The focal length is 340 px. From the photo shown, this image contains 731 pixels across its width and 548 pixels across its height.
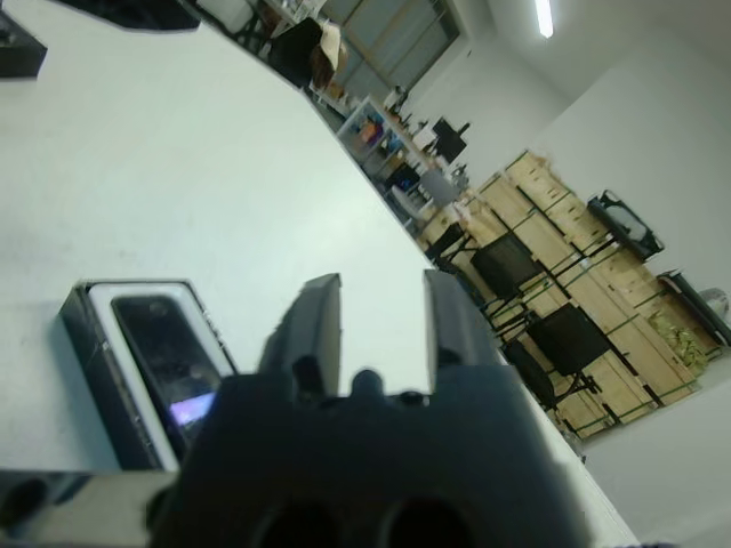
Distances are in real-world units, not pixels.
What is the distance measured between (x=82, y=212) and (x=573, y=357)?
2.62m

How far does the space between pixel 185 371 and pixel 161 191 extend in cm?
15.9

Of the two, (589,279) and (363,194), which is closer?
(363,194)

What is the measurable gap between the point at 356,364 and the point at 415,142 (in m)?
4.07

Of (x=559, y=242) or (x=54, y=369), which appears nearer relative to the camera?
(x=54, y=369)

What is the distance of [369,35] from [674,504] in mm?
5449

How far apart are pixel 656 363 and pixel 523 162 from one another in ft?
6.14

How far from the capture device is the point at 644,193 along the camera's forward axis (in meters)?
2.62

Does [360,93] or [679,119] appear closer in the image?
[679,119]

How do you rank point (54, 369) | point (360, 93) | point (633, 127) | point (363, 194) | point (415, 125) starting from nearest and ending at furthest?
1. point (54, 369)
2. point (363, 194)
3. point (633, 127)
4. point (415, 125)
5. point (360, 93)

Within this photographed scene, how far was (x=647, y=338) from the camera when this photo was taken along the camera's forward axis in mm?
2217

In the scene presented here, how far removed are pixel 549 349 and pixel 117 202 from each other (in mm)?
2562

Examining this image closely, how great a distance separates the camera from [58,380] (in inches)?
4.99

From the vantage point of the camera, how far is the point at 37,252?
0.494 feet

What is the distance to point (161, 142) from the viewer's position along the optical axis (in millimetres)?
278

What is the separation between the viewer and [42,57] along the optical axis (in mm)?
207

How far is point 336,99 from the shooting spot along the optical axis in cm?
427.8

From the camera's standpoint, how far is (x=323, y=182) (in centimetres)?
51.5

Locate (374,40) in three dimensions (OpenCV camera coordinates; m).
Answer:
(-0.040, -3.252, 4.344)

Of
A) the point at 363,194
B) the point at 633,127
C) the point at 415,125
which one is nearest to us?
the point at 363,194

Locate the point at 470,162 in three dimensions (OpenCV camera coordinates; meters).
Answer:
(1.156, -1.623, 4.219)

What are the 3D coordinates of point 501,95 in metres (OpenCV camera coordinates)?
(1.521, -2.409, 4.117)

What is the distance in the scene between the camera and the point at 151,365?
0.14 metres
